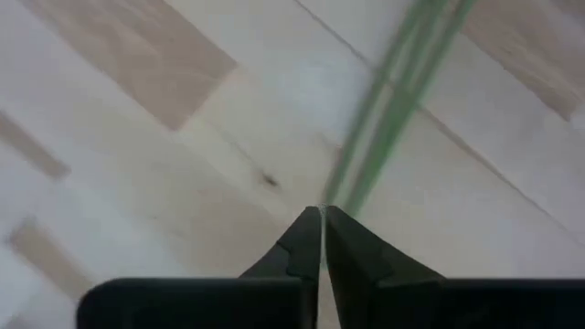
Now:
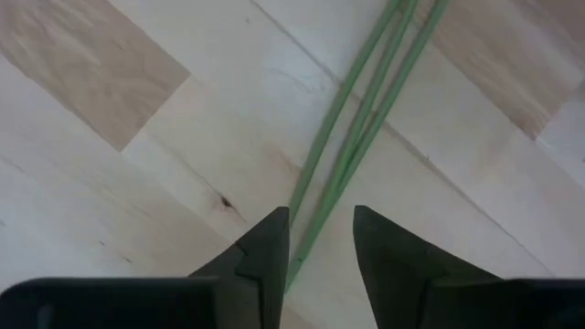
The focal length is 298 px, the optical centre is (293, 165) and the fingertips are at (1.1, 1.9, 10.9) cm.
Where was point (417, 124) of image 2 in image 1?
[450, 106]
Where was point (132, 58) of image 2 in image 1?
[186, 50]
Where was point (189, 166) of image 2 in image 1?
[237, 147]
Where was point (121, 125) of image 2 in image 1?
[176, 110]
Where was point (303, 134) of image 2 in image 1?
[341, 117]
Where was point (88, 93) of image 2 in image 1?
[147, 82]
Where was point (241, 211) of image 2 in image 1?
[285, 187]
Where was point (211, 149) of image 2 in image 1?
[257, 131]
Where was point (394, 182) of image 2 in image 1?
[429, 161]
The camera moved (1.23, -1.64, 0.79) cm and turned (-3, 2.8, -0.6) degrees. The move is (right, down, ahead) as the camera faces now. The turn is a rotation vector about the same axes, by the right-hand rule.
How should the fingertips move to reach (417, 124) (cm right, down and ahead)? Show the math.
In image 1: (450, 106)
Lens distortion: small
With the camera's turn undone = (450, 106) rotated by (3, -2.8, 0.6) degrees = (434, 93)
Disparity in y = 93 - 124 = -31 px
Pixels from centre = 93 - 165 = -72 px
Depth = (focal length · move down - pixels from centre · move ahead) / disparity = (298 · (-1.64) - (-72) · 0.79) / (-31) = (-488.72 - (-56.88)) / (-31) = -431.84 / (-31) = 13.9 cm
Right of the camera = (x - centre x) · depth / focal length = (417 - 293) · 13.9 / 298 = 5.8 cm
Down from the camera = (y - centre y) · depth / focal length = (124 - 165) · 13.9 / 298 = -1.9 cm
From the fingertips = (right, down, depth) - fingertips = (5.8, -1.9, 13.9) - (1.1, 1.9, 10.9) = (4.7, -3.8, 3.0) cm
Between the fingers? no
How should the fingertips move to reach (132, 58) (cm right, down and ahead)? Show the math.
In image 1: (186, 50)
Lens distortion: small
With the camera's turn undone = (186, 50) rotated by (3, -2.8, 0.6) degrees = (168, 28)
Disparity in x = 168 - 132 = 36 px
Pixels from centre = 168 - 293 = -125 px
Depth = (focal length · move right - pixels from centre · move ahead) / disparity = (298 · 1.23 - (-125) · 0.79) / 36 = (366.54 - (-98.75)) / 36 = 465.29 / 36 = 12.9 cm
Right of the camera = (x - centre x) · depth / focal length = (132 - 293) · 12.9 / 298 = -7.0 cm
Down from the camera = (y - centre y) · depth / focal length = (58 - 165) · 12.9 / 298 = -4.6 cm
From the fingertips = (right, down, depth) - fingertips = (-7.0, -4.6, 12.9) - (1.1, 1.9, 10.9) = (-8.1, -6.5, 2.0) cm
Between the fingers? no
